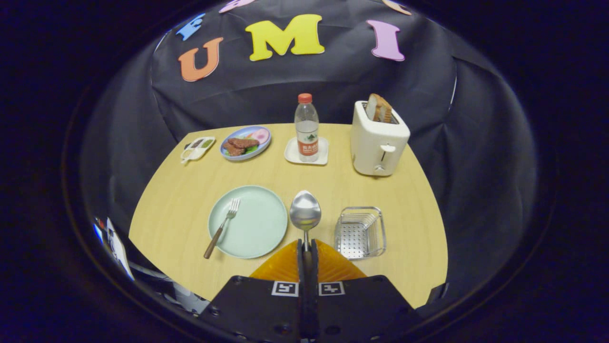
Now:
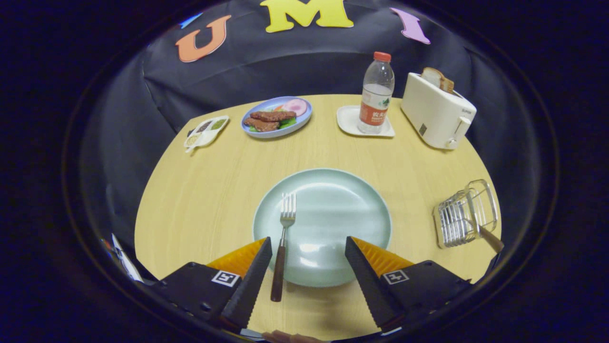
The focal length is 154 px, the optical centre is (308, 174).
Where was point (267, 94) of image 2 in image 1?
[249, 119]
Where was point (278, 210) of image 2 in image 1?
[227, 208]
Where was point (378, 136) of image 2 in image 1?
[311, 163]
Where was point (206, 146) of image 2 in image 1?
[195, 160]
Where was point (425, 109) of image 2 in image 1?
[357, 138]
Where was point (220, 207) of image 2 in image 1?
[197, 204]
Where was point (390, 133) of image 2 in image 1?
[323, 161]
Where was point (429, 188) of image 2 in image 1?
[343, 208]
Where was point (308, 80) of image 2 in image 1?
[282, 108]
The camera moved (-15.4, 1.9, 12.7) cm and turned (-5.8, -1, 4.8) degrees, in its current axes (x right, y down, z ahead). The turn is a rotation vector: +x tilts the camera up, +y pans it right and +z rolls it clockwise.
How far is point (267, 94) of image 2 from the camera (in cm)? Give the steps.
Same point in image 1: (249, 119)
Lens distortion: too large to triangulate
Depth by eye: about 58.6 cm
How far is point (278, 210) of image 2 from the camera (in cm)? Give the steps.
Same point in image 1: (227, 208)
Lens distortion: too large to triangulate
Depth by eye: about 24.6 cm
